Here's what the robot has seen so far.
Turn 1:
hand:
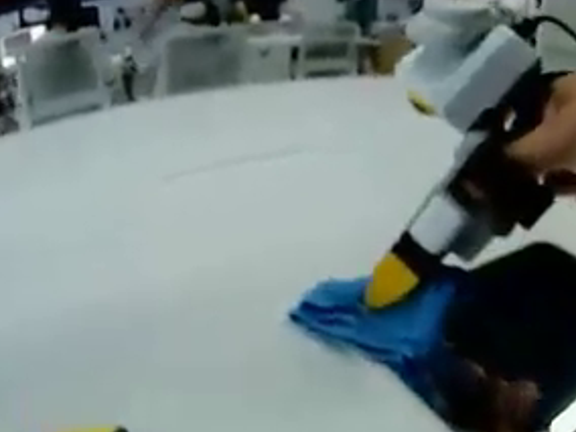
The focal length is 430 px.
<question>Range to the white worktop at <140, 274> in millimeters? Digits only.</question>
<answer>370</answer>
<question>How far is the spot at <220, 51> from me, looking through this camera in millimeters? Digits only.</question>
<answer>2088</answer>
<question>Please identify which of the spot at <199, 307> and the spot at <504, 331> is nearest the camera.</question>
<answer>spot at <504, 331></answer>
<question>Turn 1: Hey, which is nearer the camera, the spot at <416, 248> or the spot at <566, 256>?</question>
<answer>spot at <416, 248></answer>
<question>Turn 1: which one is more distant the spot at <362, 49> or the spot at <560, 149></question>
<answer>spot at <362, 49></answer>
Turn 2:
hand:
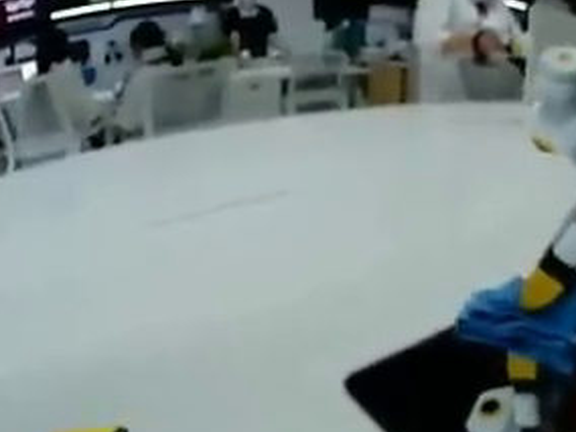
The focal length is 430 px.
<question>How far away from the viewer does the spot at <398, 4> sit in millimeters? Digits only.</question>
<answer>4320</answer>
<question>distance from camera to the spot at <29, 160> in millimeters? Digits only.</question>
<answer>1923</answer>
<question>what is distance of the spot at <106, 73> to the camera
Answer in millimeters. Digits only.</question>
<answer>4364</answer>
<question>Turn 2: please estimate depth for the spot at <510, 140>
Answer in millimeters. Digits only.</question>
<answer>935</answer>
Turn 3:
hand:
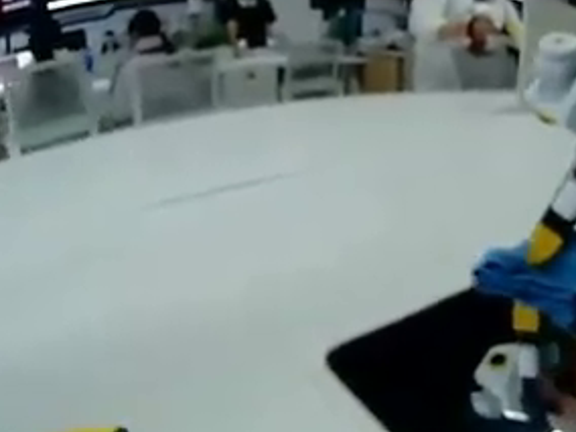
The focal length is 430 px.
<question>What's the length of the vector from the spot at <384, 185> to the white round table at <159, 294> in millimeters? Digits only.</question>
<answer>355</answer>
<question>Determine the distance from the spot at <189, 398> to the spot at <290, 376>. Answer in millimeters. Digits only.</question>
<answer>72</answer>
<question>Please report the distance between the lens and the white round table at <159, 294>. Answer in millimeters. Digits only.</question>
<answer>383</answer>
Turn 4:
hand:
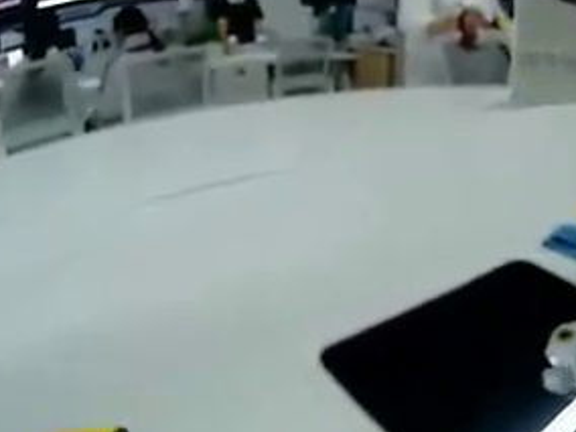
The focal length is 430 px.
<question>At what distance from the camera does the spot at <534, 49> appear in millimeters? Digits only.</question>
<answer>1068</answer>
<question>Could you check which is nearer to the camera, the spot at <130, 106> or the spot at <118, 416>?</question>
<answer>spot at <118, 416></answer>
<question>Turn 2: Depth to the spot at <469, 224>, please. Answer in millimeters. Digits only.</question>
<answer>510</answer>
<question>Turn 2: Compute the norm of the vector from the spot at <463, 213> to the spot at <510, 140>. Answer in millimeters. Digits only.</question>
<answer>531</answer>
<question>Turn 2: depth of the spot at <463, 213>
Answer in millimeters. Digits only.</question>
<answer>538</answer>
